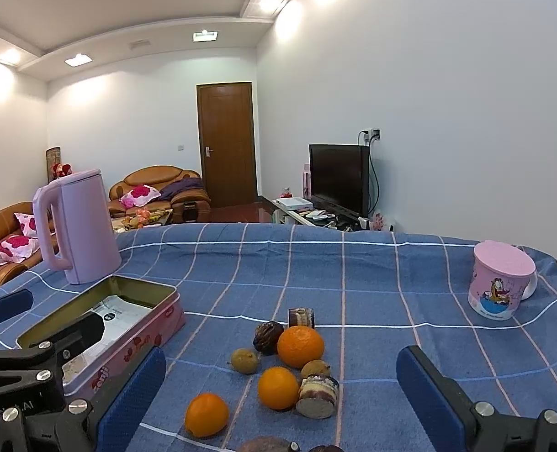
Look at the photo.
<question>What's the camera-distance offset of the point at (161, 241) beyond the pink cup near (500, 278)?</question>
<answer>26.9 centimeters.</answer>
<question>Camera-to-point at (282, 189) range?</question>
<answer>359.9 centimeters.</answer>
<question>Quick one: depth of the point at (416, 268)?</question>
<answer>41.0 centimeters.</answer>
<question>how far the pink cup near (500, 278) from the point at (416, 268)</question>
<answer>15.0 centimeters.</answer>
<question>Looking at this photo, what's the depth of the point at (318, 125)?</question>
<answer>240.7 centimeters.</answer>
<question>What depth does the camera see the point at (113, 396) at?</question>
<answer>6.2 centimeters.</answer>
<question>please estimate depth for the point at (334, 447)</question>
<answer>14.6 centimeters.</answer>
<question>If I'm looking through this camera, how far away is the point at (166, 330)?</question>
<answer>30.1 centimeters.</answer>
